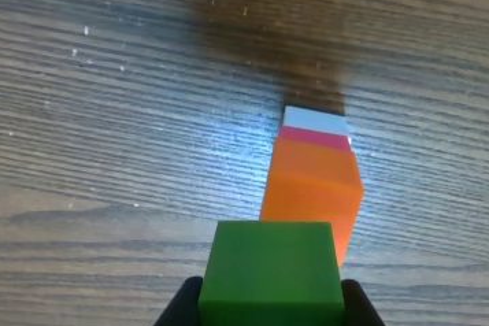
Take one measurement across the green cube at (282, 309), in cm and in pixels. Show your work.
Physical size ≈ 2.7 cm
Edge pixels: (199, 309), (343, 309)
Apparent size = 343 − 199 = 144 px
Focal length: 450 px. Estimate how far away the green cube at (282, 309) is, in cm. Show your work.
Distance = focal length × physical size ÷ apparent size = 450 × 2.7 ÷ 144 = 8.4 cm
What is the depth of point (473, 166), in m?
0.196
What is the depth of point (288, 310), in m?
0.083
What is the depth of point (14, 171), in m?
0.210
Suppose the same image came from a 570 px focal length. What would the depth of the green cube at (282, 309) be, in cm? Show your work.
Distance = focal length × physical size ÷ apparent size = 570 × 2.7 ÷ 144 = 10.7 cm
